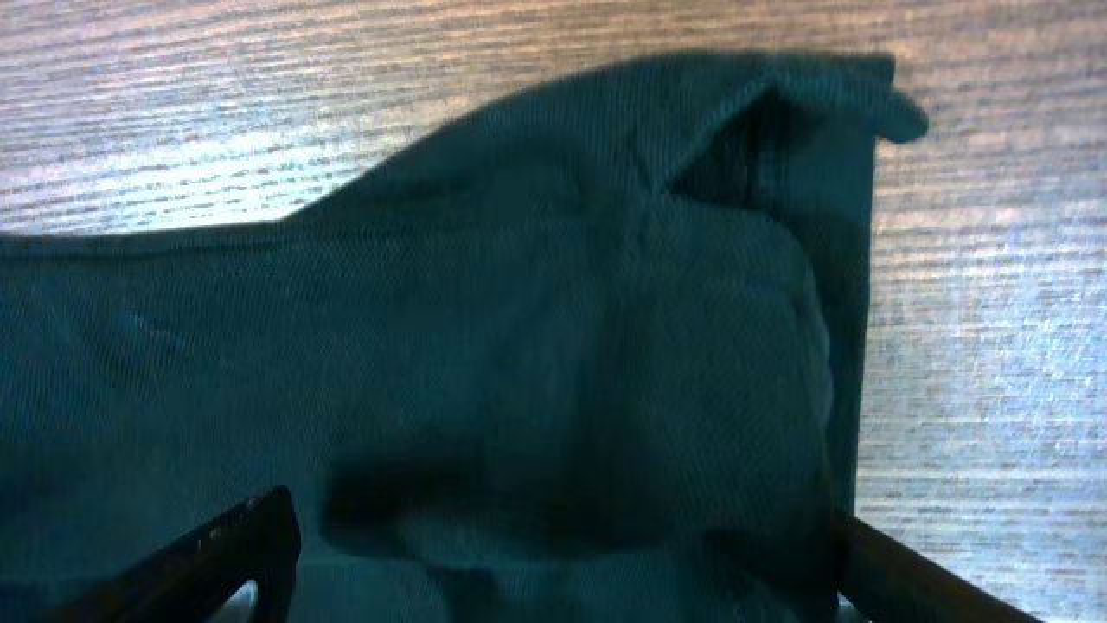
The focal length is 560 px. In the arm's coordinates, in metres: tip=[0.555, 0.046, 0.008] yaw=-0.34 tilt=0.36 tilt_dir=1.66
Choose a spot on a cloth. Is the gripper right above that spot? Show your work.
Cloth: pixel (524, 352)
Going straight down, the gripper lands at: (554, 493)
Error right in the image ≈ -0.006 m
Error up in the image ≈ 0.026 m
Image right, in the arm's axes = (cos(yaw), sin(yaw)) = (cos(-0.34), sin(-0.34)) = (0.943, -0.333)
Image up, in the arm's axes = (-sin(yaw), cos(yaw)) = (0.333, 0.943)
Move = error right × image right + error up × image up = -0.006 × (0.943, -0.333) + 0.026 × (0.333, 0.943) = (0.003, 0.027) m
Target = tip + move = (0.555, 0.046) + (0.003, 0.027) = (0.558, 0.073) m
Length of the move = √(0.003² + 0.027²) = 0.027 m
Lined up (within 0.02 m)? 0.027 ≥ 0.02, so no
